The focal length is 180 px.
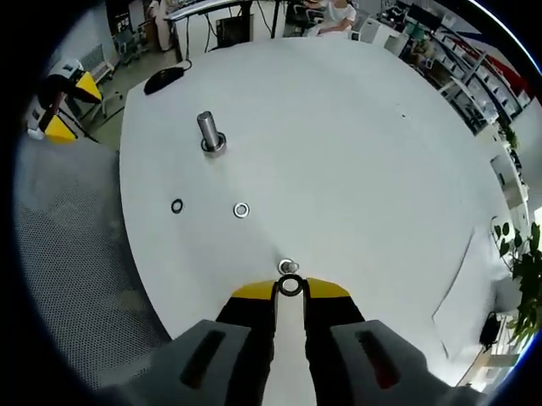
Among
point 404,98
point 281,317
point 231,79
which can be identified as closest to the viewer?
point 281,317

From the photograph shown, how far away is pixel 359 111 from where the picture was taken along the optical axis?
30.3 cm

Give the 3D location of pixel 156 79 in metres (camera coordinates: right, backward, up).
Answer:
(-0.317, -0.279, 0.308)

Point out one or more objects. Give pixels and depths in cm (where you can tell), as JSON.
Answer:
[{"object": "bench", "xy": [356, 152], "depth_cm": 26.0}, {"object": "washer", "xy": [290, 286]}]

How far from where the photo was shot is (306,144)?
10.05 inches

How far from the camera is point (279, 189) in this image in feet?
0.739

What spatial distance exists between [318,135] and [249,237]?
18.4 centimetres

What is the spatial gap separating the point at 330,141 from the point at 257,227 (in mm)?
172

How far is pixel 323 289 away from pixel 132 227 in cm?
25.7

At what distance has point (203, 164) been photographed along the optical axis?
22.8cm

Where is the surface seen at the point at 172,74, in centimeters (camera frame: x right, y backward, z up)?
(-27.8, -29.6, 31.9)

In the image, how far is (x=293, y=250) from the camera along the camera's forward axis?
0.656 feet

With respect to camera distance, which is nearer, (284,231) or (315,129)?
(284,231)

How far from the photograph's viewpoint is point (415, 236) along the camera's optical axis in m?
0.221

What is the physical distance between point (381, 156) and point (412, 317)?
10.68 inches

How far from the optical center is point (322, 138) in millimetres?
263

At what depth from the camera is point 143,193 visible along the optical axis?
20.5 cm

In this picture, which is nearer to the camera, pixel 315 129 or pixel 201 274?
pixel 201 274
